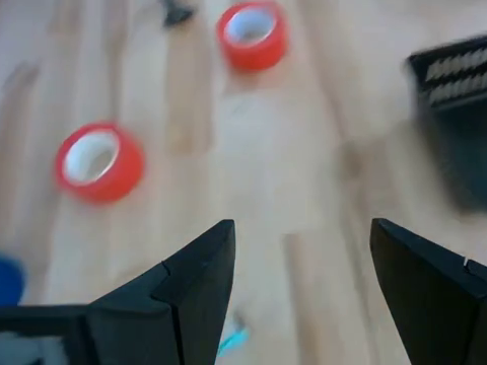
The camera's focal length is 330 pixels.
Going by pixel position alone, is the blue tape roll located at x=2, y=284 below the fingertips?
Yes.
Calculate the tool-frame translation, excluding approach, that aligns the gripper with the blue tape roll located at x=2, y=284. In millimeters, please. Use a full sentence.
In the tool frame, pointing the fingers straight at the blue tape roll located at x=2, y=284 calls for a shift of 202 millimeters left and 91 millimeters down.
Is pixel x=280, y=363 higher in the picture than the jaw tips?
No.
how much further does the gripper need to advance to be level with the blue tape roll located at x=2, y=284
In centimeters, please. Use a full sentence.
The along-axis distance from the fingertips to the blue tape roll located at x=2, y=284 works out to 9.0 centimeters.
